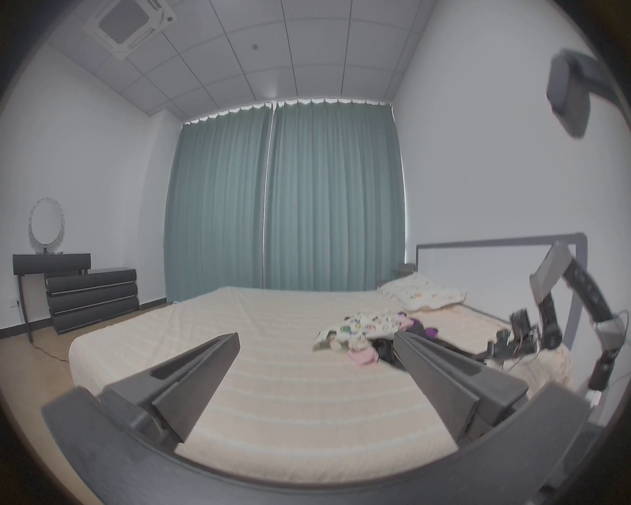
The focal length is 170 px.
what is distance of the spot at pixel x=341, y=312 to the camera
Use metres.
1.042 m
Find the distance between the spot at pixel x=454, y=279 and the camera. Use metres.
1.009 m
In this picture, how far from the camera is the spot at pixel x=451, y=248? Use metres.
1.064 m
Tell me the distance between the camera and the spot at pixel x=434, y=136. Use metres.
1.146 m
Depth reading at the spot at pixel x=336, y=171? Use metres.
1.919 m
How far back from the lens is the spot at pixel x=164, y=189? Use metres.
1.922 m
Give me the range from the camera to the spot at pixel x=389, y=369. Use metres.
0.469 m
